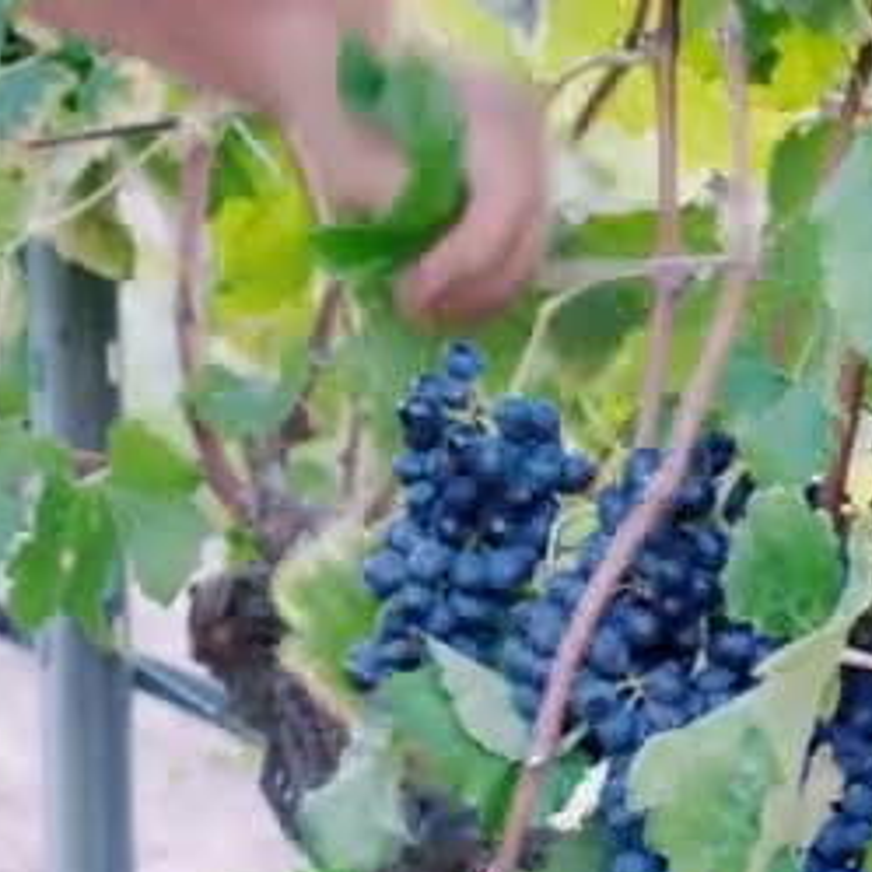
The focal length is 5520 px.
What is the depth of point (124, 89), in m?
2.960
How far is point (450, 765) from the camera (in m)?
1.949
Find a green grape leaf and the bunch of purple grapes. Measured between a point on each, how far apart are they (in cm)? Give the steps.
Green grape leaf: pixel (747, 775), depth ≈ 183.9 cm
Bunch of purple grapes: pixel (464, 520), depth ≈ 199.3 cm
Offset in the image plane ≈ 12.8 cm
Depth offset = 199.3 - 183.9 = 15.4 cm
Straight-line distance = √(offset in the image plane² + depth offset²) = √(12.8² + 15.4²) = 20.0 cm
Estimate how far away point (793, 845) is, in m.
1.860
